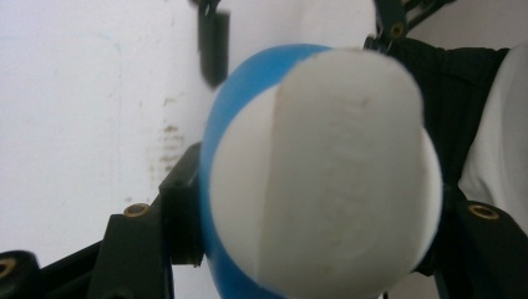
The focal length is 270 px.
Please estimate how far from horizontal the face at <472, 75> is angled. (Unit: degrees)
~17°.

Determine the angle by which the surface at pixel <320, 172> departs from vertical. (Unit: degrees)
~78°.

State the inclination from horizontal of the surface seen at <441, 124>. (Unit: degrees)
~27°.

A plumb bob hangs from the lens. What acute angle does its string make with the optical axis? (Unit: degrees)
~4°.

